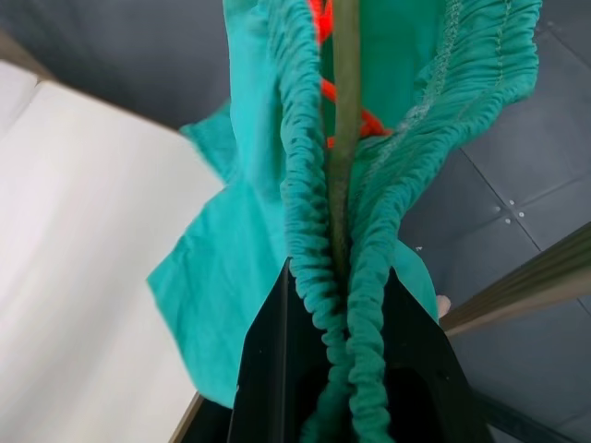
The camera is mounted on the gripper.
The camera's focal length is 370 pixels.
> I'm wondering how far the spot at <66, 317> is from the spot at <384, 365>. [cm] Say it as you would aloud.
thirty-five centimetres
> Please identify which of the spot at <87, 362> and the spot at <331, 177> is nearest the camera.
the spot at <331, 177>
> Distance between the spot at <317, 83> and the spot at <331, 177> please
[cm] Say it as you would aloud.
two centimetres
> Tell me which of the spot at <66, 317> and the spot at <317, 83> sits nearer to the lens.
the spot at <317, 83>
